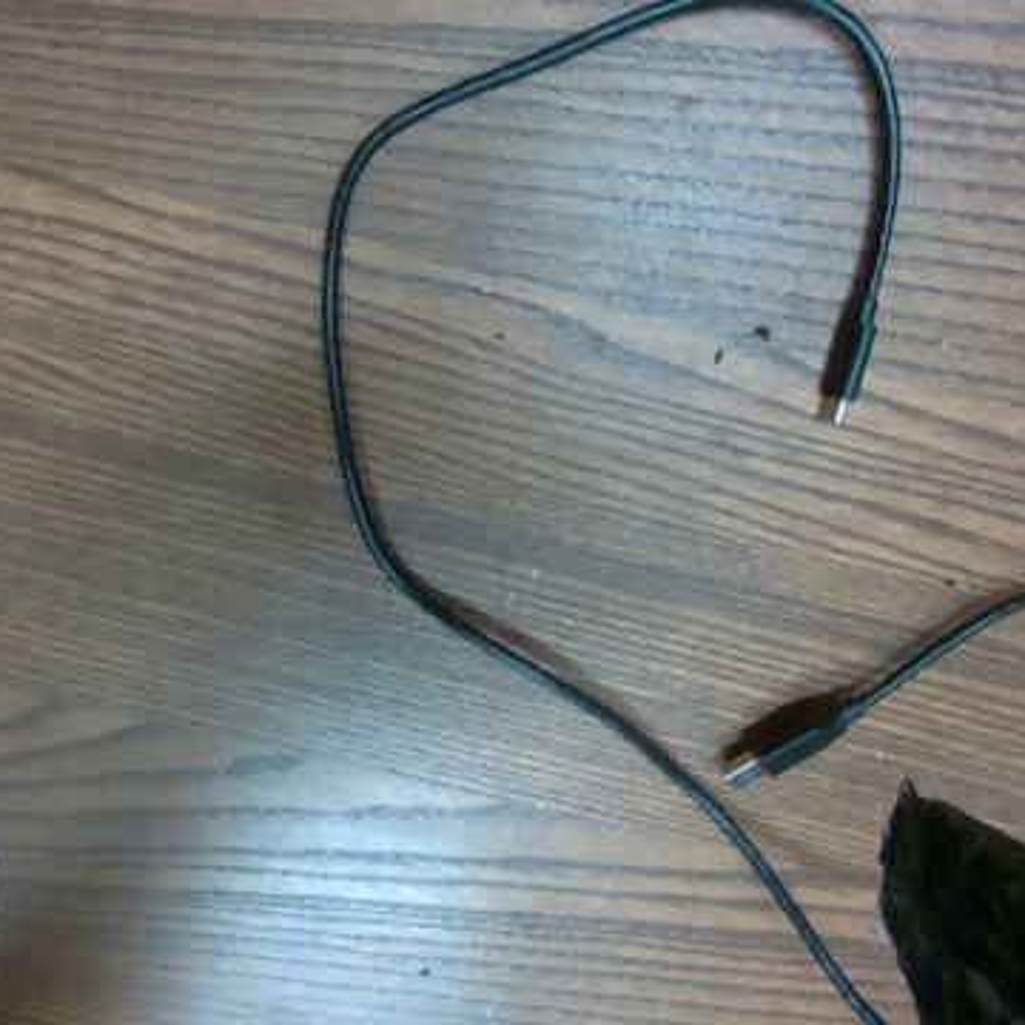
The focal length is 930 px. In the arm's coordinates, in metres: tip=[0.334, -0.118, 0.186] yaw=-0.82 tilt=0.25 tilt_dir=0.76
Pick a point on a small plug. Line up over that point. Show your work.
Small plug: at (792, 736)
Going straight down, the gripper lands at: (444, 497)
Gap right in the image ≈ 0.113 m
Gap up in the image ≈ -0.075 m
Image right, in the arm's axes = (cos(yaw), sin(yaw)) = (cos(-0.82), sin(-0.82)) = (0.682, -0.731)
Image up, in the arm's axes = (-sin(yaw), cos(yaw)) = (0.731, 0.682)
Move = gap right × image right + gap up × image up = 0.113 × (0.682, -0.731) + (-0.075) × (0.731, 0.682) = (0.022, -0.134) m
Goal = tip + move = (0.334, -0.118) + (0.022, -0.134) = (0.356, -0.252) m
Length of the move = √(0.022² + (-0.134)²) = 0.136 m
Lined up before the move (within 0.02 m)? 0.136 ≥ 0.02, so no
